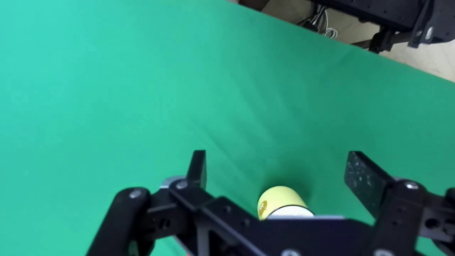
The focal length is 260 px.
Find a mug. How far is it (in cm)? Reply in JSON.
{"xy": [280, 199], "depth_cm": 43.8}
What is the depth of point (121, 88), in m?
0.448
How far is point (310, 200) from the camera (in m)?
0.510
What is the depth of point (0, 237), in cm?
50.4
